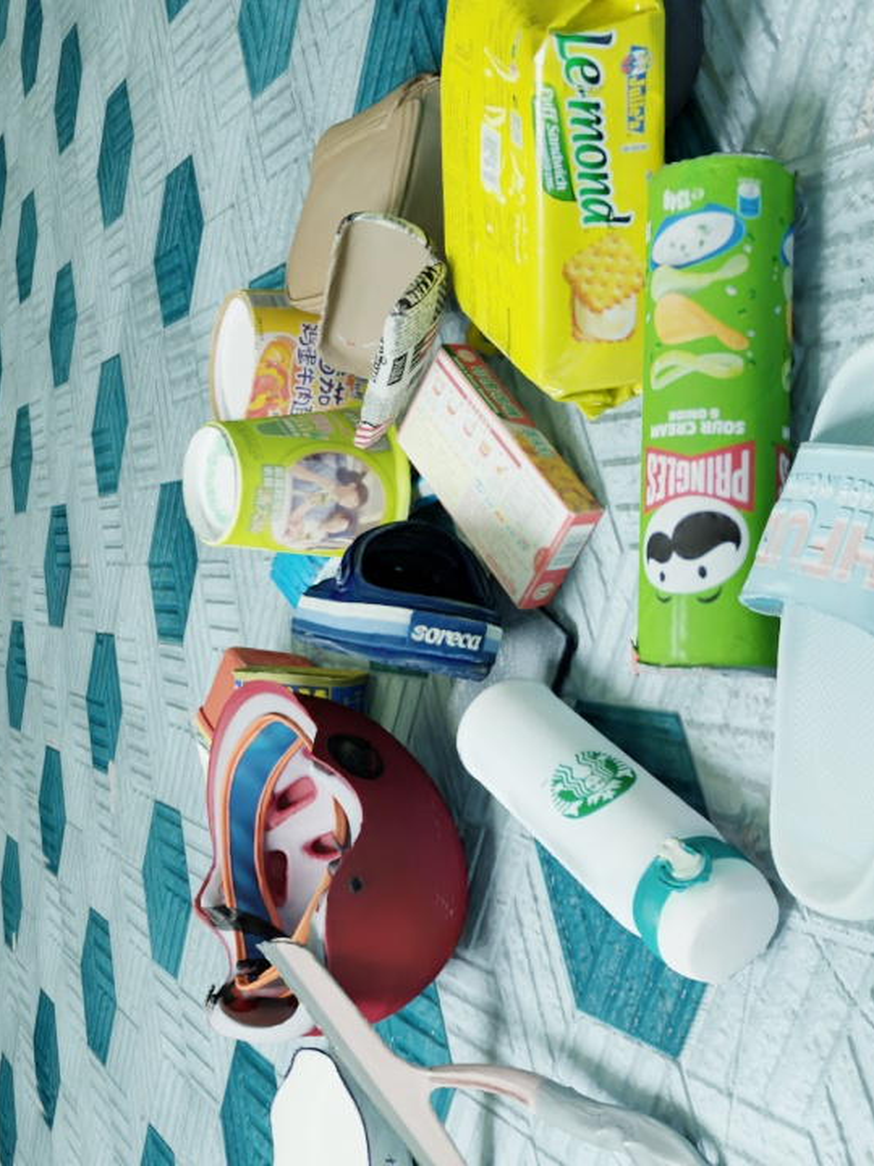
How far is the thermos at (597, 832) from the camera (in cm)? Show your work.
Edges: (478, 694), (757, 958)
Physical size across the line of sight ≈ 19.5 cm
Size in pixels = sqrt((757 - 478)^2 + (958 - 694)^2) = 384 px
Focal length ≈ 1490 px
Depth = focal length * physical size / size in pixels = 1490 * 19.5 / 384 = 75.7 cm
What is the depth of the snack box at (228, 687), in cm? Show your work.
Edges: (205, 742), (309, 660)
Physical size across the line of sight ≈ 10.7 cm
Size in pixels = sqrt((309 - 205)^2 + (742 - 660)^2) = 132 px
Depth = focal length * physical size / size in pixels = 1490 * 10.7 / 132 = 120.8 cm
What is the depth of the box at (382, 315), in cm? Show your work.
Edges: (402, 219), (357, 446)
Physical size across the line of sight ≈ 14.1 cm
Size in pixels = sqrt((402 - 357)^2 + (446 - 219)^2) = 231 px
Depth = focal length * physical size / size in pixels = 1490 * 14.1 / 231 = 90.9 cm
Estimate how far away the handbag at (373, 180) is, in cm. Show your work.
Edges: (436, 76), (296, 307)
Physical size across the line of sight ≈ 18.1 cm
Size in pixels = sqrt((436 - 296)^2 + (307 - 76)^2) = 270 px
Depth = focal length * physical size / size in pixels = 1490 * 18.1 / 270 = 99.9 cm
